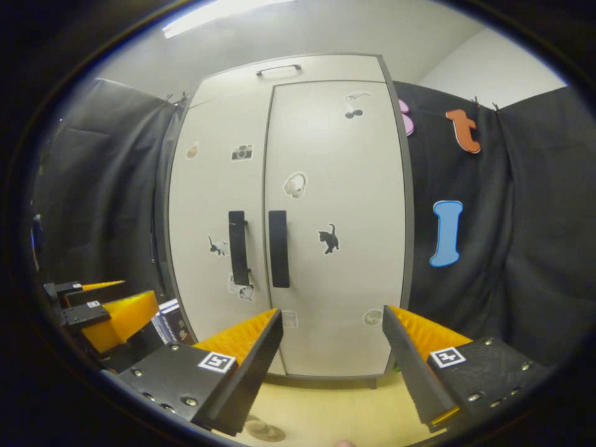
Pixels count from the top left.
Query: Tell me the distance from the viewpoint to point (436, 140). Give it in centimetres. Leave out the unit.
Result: 60.3
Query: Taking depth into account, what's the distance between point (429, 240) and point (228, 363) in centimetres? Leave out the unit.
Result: 78.9
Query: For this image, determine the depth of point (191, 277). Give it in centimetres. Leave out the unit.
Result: 38.0
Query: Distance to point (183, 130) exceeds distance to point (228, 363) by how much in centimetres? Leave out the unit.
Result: 31.0
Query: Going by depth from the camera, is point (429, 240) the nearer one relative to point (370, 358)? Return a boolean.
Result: false
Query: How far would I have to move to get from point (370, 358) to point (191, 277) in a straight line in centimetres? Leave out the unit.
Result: 44.4
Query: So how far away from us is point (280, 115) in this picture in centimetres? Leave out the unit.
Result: 34.5
